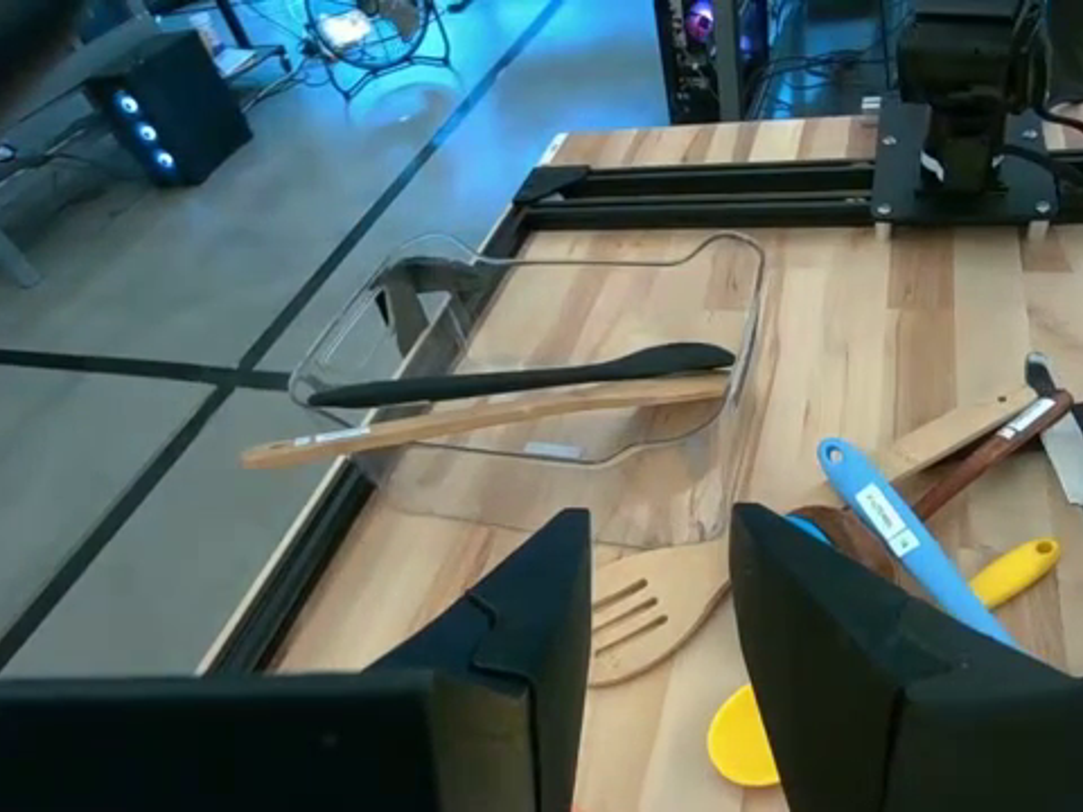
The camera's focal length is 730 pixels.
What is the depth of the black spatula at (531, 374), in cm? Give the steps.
Real size ≈ 25.5 cm
Endpoints: (307, 399), (729, 353)
Apparent size = √((729 - 307)² + (399 - 353)²) = 424 px
Depth = focal length · real size / apparent size = 730 · 25.5 / 424 = 43.9 cm
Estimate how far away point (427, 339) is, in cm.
57.0
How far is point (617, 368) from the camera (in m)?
0.448
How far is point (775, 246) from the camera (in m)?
0.586
